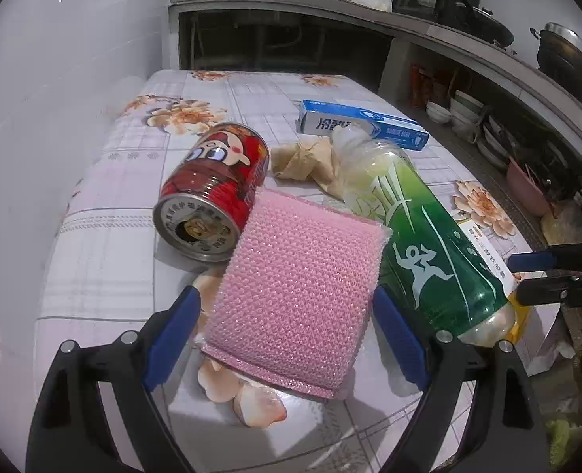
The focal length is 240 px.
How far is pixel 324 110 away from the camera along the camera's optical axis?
28.9cm

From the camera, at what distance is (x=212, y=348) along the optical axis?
11.0 cm

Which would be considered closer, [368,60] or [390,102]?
[390,102]

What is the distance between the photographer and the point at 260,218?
5.00 inches

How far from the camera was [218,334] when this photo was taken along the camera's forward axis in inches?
4.30

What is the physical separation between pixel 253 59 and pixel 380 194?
1350 millimetres

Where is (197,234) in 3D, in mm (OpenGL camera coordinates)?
(-56, 1, -138)

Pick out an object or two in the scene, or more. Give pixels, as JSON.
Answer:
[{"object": "flat pink mesh sponge", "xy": [298, 284]}]

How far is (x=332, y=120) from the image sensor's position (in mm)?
290

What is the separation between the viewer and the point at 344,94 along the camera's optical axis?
46.7cm

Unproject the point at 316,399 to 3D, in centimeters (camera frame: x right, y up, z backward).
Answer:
(1.5, -9.3, -11.6)

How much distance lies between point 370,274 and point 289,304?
0.141 ft

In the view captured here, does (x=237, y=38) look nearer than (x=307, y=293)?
No

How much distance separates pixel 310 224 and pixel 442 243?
7.7 cm

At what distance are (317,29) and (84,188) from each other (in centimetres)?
137.9

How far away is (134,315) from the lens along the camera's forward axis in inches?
4.78

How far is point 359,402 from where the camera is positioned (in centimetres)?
11.6
